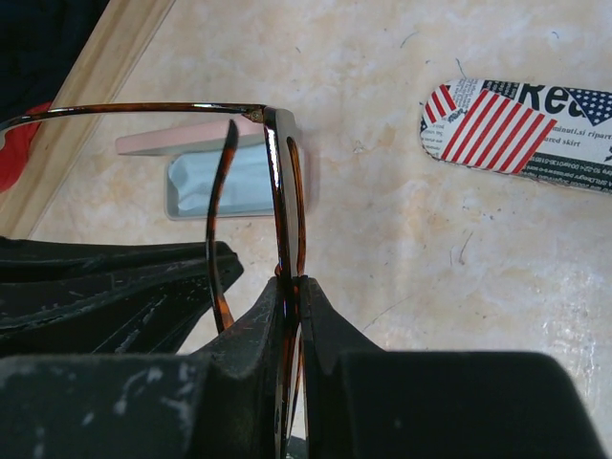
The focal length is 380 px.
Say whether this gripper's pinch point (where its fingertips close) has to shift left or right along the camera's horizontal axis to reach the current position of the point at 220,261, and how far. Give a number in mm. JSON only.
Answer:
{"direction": "left", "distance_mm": 32}

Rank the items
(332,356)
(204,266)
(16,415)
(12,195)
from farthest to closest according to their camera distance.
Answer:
(12,195) → (204,266) → (332,356) → (16,415)

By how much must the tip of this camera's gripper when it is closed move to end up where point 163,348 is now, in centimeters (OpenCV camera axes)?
(-5.4, 2.7, 0.1)

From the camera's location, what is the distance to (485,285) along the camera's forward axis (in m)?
0.285

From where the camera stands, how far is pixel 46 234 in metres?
0.496

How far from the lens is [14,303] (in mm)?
102

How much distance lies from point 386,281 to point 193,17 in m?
0.352

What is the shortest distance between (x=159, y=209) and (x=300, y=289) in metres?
0.338

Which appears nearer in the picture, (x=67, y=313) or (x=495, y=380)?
(x=495, y=380)

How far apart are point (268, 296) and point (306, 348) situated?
3.9 centimetres

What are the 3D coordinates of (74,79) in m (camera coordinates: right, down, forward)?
(-0.255, -0.168, 0.408)

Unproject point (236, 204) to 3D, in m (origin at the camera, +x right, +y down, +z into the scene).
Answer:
(-0.068, -0.028, 0.371)

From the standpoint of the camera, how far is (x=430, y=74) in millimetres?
308

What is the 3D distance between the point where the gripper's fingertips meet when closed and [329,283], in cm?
18.9

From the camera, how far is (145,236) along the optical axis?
425mm

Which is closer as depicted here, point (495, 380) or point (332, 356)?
point (495, 380)

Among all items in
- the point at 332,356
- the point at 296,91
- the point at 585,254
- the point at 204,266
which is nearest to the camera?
the point at 332,356

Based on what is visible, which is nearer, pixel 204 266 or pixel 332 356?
pixel 332 356

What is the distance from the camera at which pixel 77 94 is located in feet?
1.375

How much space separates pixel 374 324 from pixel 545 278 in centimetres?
13.3

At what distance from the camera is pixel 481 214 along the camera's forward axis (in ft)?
0.945

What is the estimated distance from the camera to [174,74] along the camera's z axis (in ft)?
1.372

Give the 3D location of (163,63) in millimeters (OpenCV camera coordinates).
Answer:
(-162, -193, 425)

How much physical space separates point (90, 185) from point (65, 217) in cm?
6.0

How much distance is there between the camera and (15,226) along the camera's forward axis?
19.04 inches

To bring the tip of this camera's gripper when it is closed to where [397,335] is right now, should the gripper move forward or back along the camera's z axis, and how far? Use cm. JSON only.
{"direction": "forward", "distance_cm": 16.0}

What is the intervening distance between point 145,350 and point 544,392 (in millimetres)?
141
